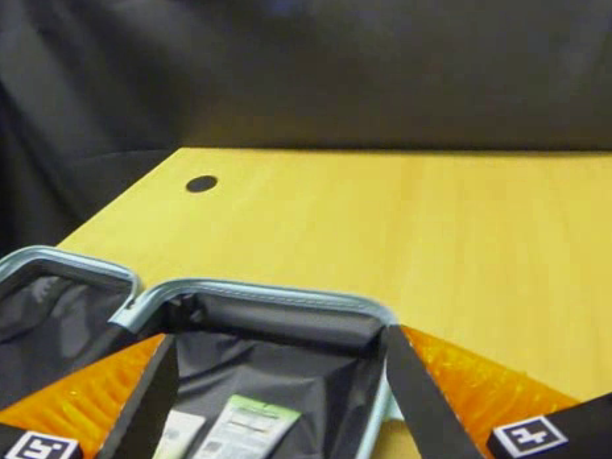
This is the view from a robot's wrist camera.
<question>Please tell me the depth of the bare wooden bench @ (486, 253) as seen from the camera. Use millimetres. Tell me briefly.</question>
<answer>The bare wooden bench @ (486, 253) sits about 479 millimetres away.</answer>
<question>Estimate the real-world distance between the bare wooden bench @ (486, 253) and the point at (148, 21). Use millimetres. Tell me briefly.</question>
<answer>Straight line: 693 millimetres.</answer>
<question>how far away is the point at (148, 21) from the camera in this shot
Use millimetres. Tell me briefly.</question>
<answer>Somewhere near 630 millimetres.</answer>
<question>Is the point at (255, 346) more distant from the camera than 170 millimetres?</question>
<answer>yep</answer>
<question>The point at (319, 240) — depth in millimetres? Tell me briefly.</question>
<answer>551 millimetres.</answer>
